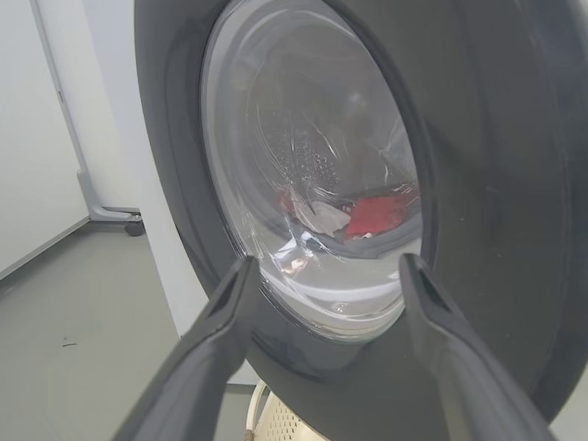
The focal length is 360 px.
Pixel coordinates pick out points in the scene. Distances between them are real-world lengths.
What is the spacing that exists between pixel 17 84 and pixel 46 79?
0.080 meters

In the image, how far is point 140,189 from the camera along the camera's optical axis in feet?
1.591

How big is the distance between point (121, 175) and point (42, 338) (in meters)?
0.522

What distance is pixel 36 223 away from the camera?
0.966 m

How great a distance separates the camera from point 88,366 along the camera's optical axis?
0.640 m

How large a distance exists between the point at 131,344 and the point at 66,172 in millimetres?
602

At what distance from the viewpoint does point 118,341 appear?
0.696 metres

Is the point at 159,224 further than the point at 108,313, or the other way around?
the point at 108,313

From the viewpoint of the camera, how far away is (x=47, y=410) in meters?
0.563

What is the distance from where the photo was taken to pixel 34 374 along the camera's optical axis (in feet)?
2.022

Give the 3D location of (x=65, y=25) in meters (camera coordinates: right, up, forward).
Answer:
(-0.561, 0.480, 0.907)

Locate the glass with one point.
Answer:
(378, 212)

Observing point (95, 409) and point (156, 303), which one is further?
point (156, 303)

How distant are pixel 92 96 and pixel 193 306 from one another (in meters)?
0.712

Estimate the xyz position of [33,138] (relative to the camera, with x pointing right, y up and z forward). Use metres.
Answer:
(-0.652, 0.206, 0.933)

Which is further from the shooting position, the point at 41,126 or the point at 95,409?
the point at 41,126

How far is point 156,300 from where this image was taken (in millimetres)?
809

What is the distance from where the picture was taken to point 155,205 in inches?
19.32
